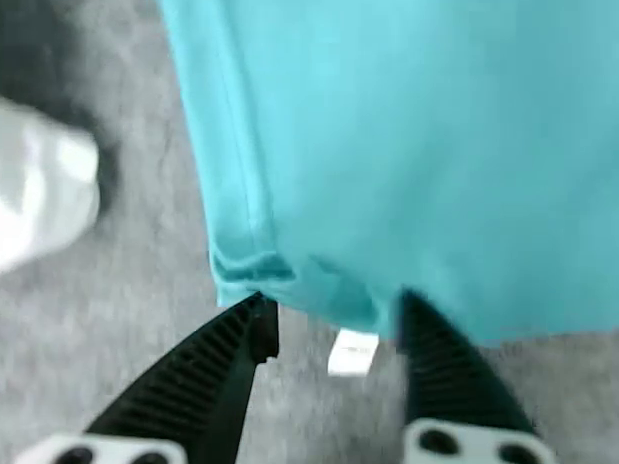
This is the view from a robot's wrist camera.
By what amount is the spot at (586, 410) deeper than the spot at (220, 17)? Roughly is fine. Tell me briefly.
By about 5 centimetres.
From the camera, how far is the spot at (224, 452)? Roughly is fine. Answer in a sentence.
The depth is 9 centimetres.
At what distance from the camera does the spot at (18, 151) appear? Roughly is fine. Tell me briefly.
Maybe 12 centimetres.
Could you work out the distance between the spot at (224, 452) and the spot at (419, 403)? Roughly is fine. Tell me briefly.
Best guess: 4 centimetres.
